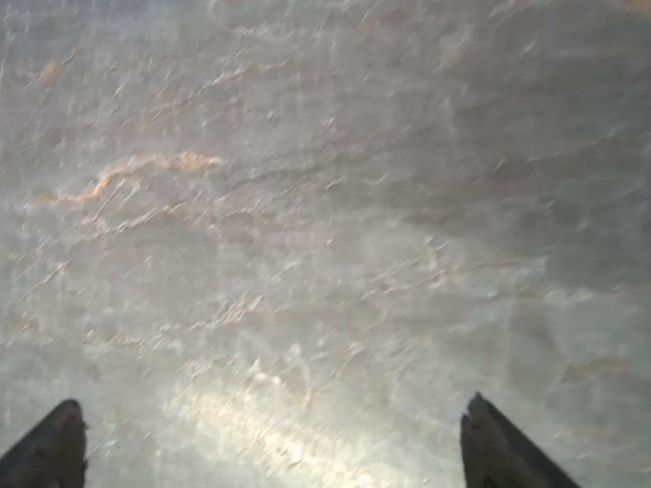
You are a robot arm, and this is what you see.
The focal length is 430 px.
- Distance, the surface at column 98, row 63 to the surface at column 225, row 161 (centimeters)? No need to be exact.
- Approximately 14 centimeters.
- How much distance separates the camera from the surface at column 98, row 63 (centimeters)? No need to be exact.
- It's 29 centimeters away.
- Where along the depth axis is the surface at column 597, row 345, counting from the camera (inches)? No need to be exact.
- That's 8 inches.
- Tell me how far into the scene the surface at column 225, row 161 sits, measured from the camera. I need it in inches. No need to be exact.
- 10 inches or so.
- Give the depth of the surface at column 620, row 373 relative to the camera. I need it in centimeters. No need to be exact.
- About 20 centimeters from the camera.
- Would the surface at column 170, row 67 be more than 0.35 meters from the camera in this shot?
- no
